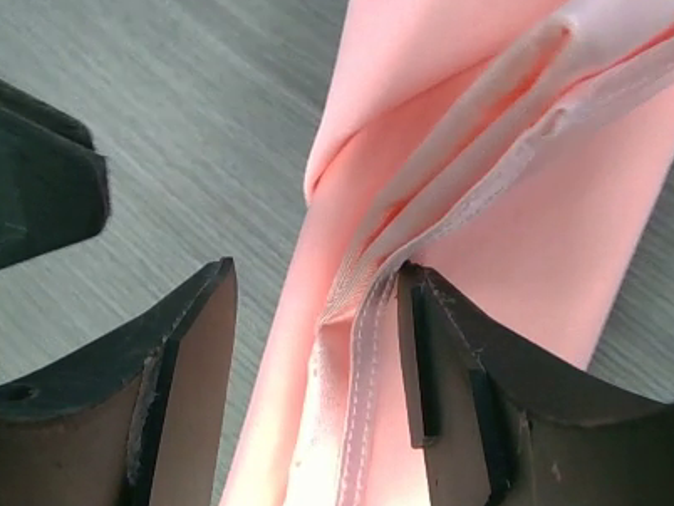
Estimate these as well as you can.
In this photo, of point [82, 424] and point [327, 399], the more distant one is point [327, 399].
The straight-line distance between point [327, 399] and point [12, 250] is 9.9 cm.
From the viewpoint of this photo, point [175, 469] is 9.8 cm away.
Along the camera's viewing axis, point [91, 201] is 9.6 cm out.
